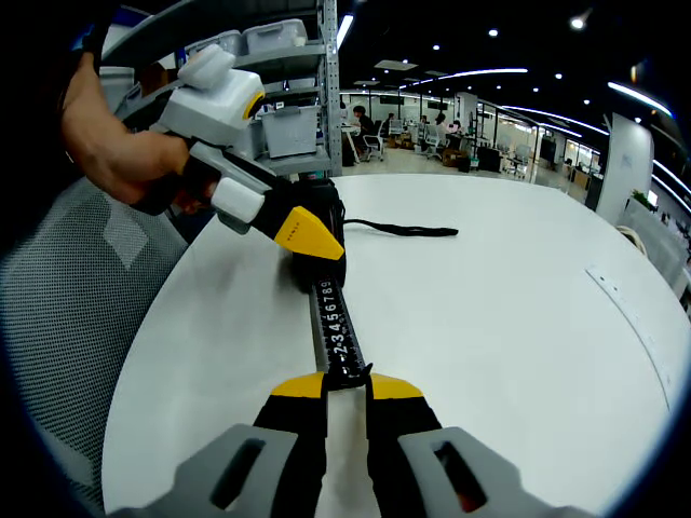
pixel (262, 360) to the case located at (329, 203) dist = 13.2 cm
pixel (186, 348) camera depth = 14.7 cm
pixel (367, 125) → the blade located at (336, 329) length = 477.0 cm
